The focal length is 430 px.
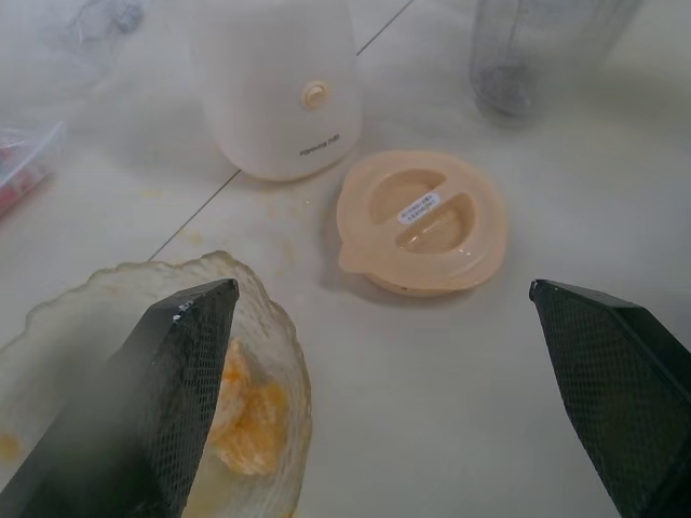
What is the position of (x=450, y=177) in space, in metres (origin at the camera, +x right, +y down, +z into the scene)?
(0.081, -0.064, 0.328)

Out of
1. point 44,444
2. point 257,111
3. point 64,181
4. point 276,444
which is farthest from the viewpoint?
point 64,181

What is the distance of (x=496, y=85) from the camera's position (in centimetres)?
35.9

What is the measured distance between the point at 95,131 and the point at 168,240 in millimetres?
163

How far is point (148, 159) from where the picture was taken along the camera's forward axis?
384 mm

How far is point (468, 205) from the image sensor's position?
0.317 metres

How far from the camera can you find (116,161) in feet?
1.260

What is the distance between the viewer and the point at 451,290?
283 mm

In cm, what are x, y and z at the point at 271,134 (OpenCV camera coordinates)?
(-5.4, -9.4, 31.7)

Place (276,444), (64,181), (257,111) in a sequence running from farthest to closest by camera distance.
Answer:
1. (64,181)
2. (257,111)
3. (276,444)

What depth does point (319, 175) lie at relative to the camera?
0.364 metres

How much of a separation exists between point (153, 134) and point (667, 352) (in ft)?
1.405

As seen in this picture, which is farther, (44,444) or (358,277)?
(358,277)

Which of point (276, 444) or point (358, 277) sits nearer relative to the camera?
point (276, 444)

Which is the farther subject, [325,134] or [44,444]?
[325,134]

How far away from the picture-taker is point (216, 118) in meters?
0.320

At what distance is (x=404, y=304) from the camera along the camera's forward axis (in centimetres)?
29.4

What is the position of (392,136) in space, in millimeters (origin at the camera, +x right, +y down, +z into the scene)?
(43, -112, 387)

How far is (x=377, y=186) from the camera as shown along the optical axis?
32.5 centimetres

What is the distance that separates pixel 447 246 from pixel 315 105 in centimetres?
13.9

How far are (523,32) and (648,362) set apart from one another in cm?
32.1

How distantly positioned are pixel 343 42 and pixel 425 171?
11.1 centimetres

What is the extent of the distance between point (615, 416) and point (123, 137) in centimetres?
43.8
